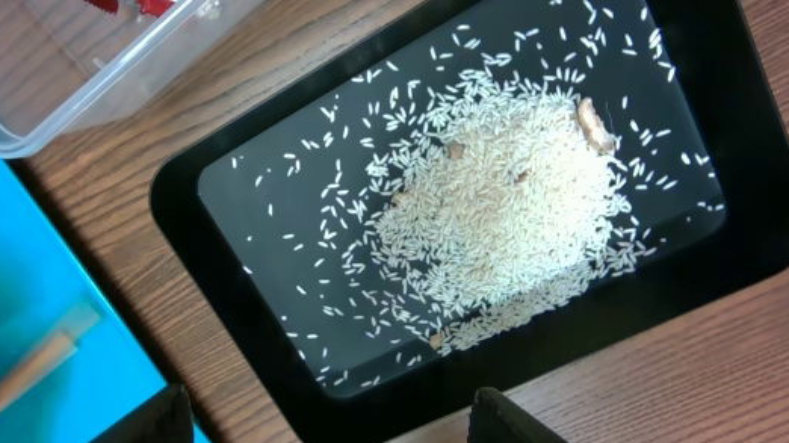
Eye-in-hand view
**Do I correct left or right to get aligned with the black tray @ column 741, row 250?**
right

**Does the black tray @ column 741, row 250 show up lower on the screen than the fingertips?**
No.

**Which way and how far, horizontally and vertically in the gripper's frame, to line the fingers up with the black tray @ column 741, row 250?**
It's 21.5 cm right and 4.2 cm down.

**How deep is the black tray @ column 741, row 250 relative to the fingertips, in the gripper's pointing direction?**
Looks like 15.7 cm.

